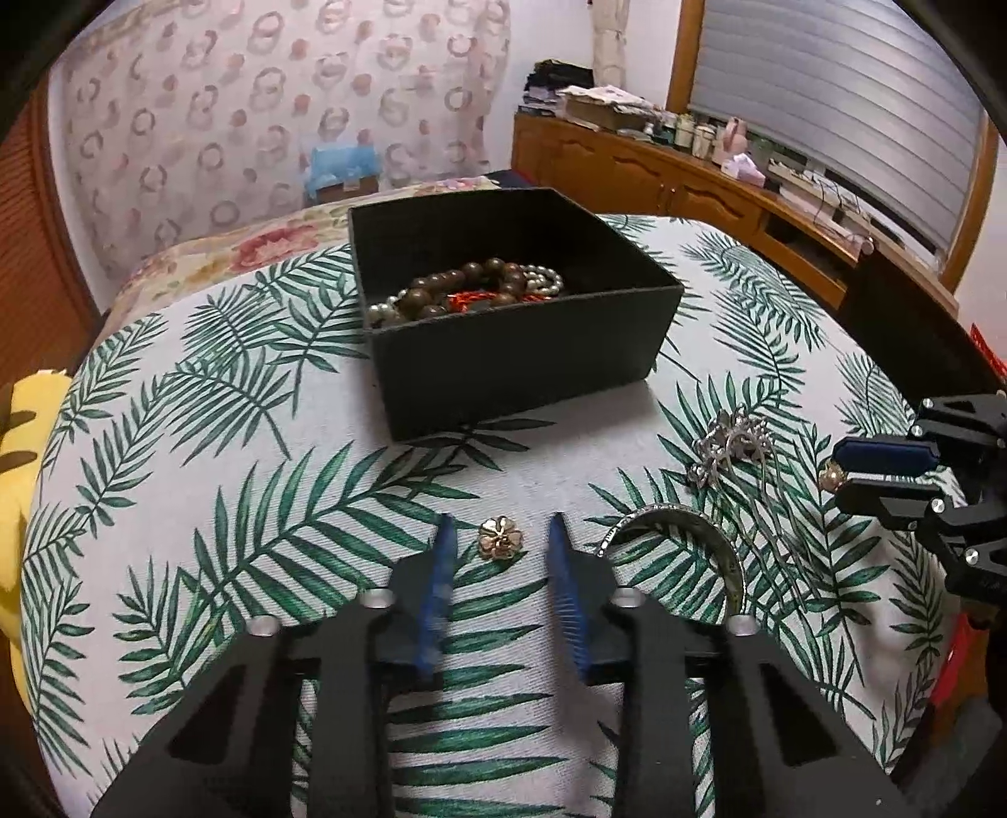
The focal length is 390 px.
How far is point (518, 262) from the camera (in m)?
0.238
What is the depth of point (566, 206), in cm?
20.3
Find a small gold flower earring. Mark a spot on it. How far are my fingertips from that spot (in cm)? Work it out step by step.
Where the fingertips would meet: pixel (502, 529), depth ≈ 13.1 cm
Small gold flower earring: pixel (500, 537), depth ≈ 12.6 cm
Forward = object depth − fingertip depth = 12.6 − 13.1 = -0.5 cm
Right of the fingertips ≈ -0.1 cm
Down from the fingertips ≈ 0.2 cm
Straight-line distance = √(forward² + right² + down²) = √((-0.5)² + (-0.1)² + 0.2²) = 0.5 cm
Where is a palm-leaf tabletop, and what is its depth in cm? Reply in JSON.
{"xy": [251, 453], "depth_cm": 14.3}
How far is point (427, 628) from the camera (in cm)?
7.3
